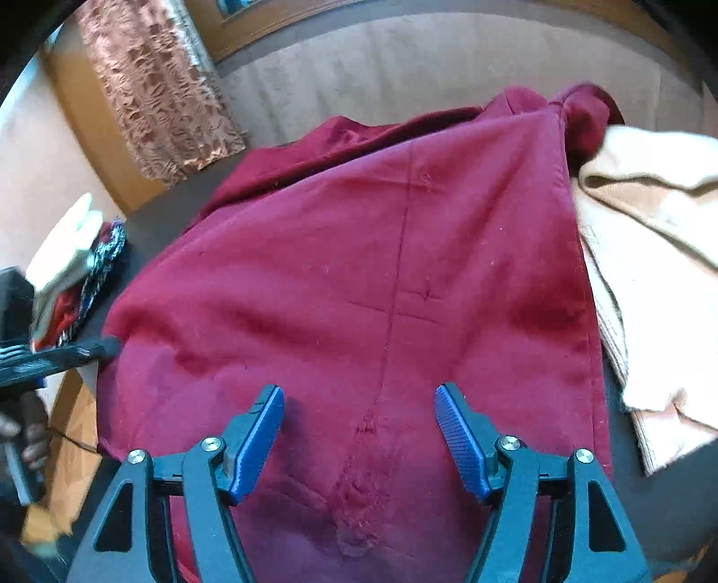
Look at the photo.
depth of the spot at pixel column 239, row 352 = 0.14 meters.
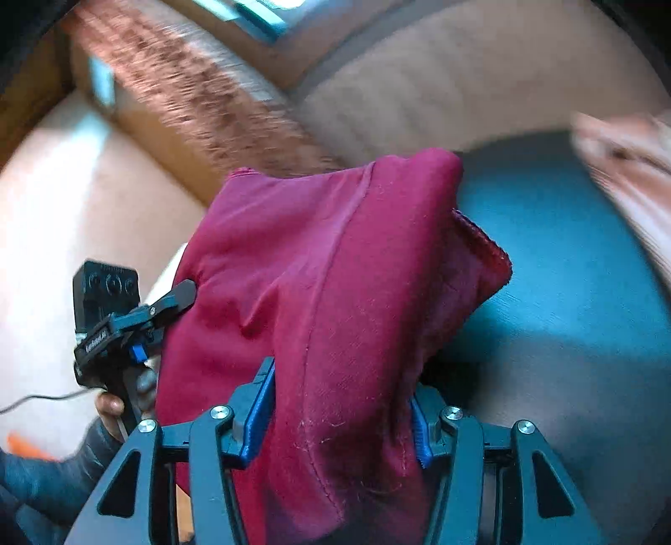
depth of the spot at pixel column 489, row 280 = 0.12 meters.
